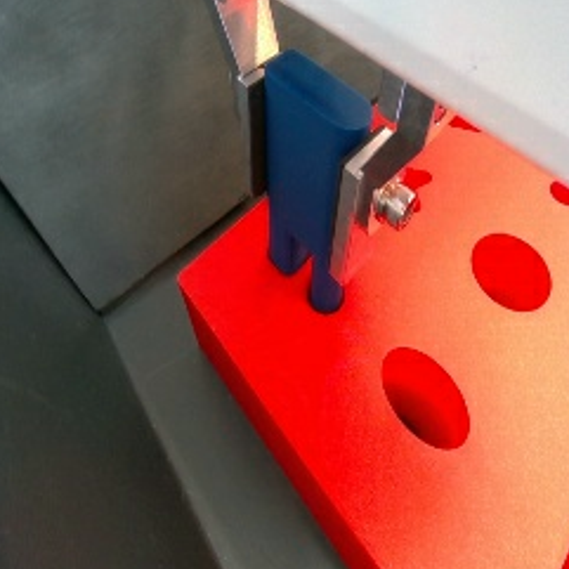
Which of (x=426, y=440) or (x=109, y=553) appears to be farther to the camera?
(x=426, y=440)

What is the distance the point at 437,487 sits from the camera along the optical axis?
13.3cm

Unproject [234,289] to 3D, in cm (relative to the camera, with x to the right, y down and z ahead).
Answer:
(-2.4, 0.2, 17.8)

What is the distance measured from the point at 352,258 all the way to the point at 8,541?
11.5 cm

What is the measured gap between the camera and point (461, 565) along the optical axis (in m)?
0.121

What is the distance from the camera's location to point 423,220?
19.4 cm

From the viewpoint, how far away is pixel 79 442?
0.135m

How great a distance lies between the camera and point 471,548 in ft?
0.403

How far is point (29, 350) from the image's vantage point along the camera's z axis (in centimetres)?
14.3

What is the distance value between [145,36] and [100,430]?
18.1 cm

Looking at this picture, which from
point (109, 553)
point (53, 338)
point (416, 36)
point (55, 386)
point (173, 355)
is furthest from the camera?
point (173, 355)

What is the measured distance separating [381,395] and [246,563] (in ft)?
0.285

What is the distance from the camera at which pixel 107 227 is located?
22.8 centimetres

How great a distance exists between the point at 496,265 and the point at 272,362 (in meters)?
0.130

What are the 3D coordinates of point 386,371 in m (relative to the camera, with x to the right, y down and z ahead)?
(0.045, 0.029, 0.166)

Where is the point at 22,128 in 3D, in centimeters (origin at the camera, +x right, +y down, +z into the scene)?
(-14.8, -6.6, 20.5)

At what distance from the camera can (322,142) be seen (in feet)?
0.387

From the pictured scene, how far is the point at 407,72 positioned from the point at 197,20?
212 mm

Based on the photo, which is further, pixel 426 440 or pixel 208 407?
pixel 208 407

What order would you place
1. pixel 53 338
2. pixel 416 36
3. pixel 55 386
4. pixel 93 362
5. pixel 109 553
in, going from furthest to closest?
pixel 93 362 → pixel 53 338 → pixel 55 386 → pixel 109 553 → pixel 416 36

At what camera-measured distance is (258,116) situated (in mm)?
135

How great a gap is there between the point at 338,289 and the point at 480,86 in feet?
0.330

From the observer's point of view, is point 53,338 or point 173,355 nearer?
point 53,338
